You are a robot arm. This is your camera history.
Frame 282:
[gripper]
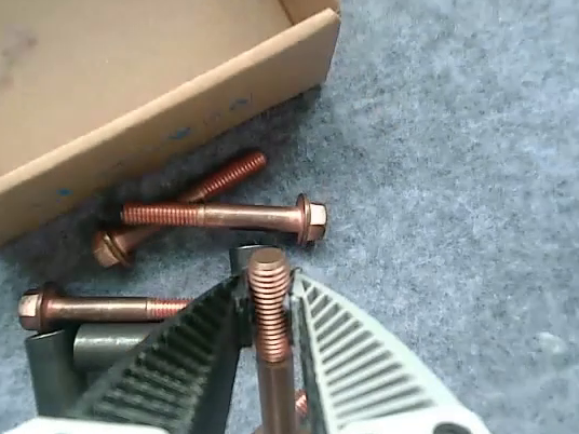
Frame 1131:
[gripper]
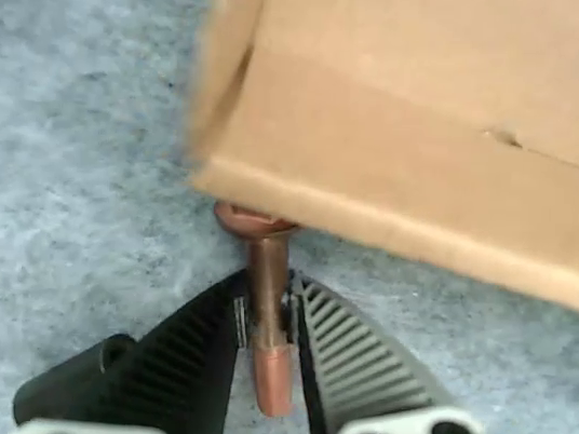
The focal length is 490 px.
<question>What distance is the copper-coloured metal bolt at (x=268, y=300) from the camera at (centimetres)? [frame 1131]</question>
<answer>11.6 centimetres.</answer>
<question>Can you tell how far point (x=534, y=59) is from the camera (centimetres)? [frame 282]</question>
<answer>20.0 centimetres.</answer>
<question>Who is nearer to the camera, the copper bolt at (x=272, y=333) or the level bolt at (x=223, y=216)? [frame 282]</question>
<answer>The copper bolt.</answer>
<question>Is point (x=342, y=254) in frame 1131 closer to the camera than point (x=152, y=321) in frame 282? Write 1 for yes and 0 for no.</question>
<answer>1</answer>
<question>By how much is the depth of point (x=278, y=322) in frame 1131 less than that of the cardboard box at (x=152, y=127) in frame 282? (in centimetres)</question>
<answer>3.5 centimetres.</answer>
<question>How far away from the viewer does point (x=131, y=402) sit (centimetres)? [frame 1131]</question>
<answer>8.6 centimetres.</answer>
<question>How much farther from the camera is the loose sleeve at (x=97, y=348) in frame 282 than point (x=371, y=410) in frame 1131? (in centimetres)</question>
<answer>9.2 centimetres.</answer>
